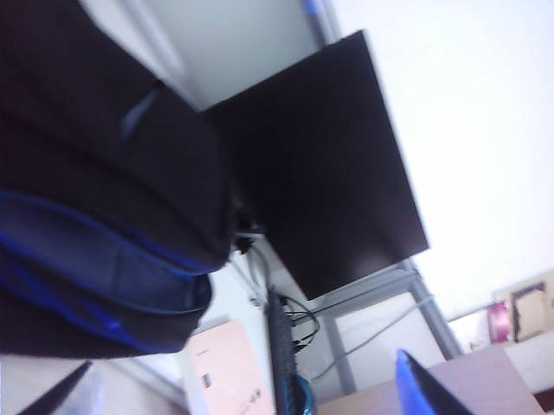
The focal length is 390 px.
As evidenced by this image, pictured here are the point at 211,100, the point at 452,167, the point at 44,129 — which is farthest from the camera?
the point at 452,167

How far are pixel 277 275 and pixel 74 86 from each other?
0.761 m

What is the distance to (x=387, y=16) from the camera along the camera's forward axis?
68.2 cm

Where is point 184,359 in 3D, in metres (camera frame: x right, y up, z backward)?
(-0.121, -0.183, -0.478)

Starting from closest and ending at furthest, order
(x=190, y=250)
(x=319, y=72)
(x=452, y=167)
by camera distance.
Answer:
(x=190, y=250) → (x=319, y=72) → (x=452, y=167)

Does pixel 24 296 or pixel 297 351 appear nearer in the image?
pixel 24 296

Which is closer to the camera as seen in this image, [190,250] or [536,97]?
[190,250]

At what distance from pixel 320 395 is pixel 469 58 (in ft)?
2.698

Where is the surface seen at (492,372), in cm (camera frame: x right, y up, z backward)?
(41.1, -32.3, -77.8)

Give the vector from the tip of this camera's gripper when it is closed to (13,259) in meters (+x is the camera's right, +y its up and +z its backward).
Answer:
(-0.170, 0.004, -0.166)

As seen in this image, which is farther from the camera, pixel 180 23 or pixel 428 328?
pixel 428 328

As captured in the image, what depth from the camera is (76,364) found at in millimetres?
401

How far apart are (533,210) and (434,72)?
0.533 meters

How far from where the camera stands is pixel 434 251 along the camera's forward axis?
3.528ft

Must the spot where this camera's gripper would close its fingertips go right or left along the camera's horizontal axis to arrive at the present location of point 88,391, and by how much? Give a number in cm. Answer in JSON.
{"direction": "left", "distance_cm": 3.3}

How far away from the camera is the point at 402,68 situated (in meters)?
0.742

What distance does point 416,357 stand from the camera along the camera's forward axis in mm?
959

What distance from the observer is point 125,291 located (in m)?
0.364

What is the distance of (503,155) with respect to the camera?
0.907 metres

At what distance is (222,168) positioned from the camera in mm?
482

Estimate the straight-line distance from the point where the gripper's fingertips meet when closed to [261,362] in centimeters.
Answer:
68.2

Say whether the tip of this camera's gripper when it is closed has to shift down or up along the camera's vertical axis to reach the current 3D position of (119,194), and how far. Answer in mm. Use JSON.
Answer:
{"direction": "up", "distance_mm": 48}

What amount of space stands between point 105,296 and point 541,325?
5.245ft

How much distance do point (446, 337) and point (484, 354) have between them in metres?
0.139

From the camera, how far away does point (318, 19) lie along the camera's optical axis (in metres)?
0.657

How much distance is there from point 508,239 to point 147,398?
100.7 centimetres

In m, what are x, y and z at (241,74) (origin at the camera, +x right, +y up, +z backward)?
(-0.077, 0.243, -0.713)
